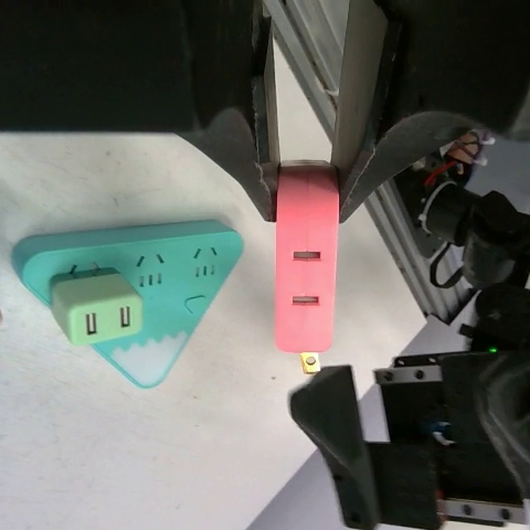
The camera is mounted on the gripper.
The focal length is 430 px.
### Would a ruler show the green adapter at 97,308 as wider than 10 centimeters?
Nope.

